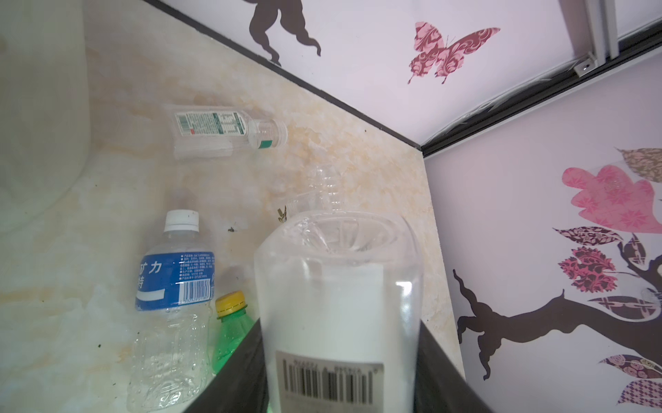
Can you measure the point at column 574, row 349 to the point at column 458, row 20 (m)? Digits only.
0.669

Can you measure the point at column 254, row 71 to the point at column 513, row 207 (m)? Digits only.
0.677

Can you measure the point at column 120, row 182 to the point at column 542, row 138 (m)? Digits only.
0.826

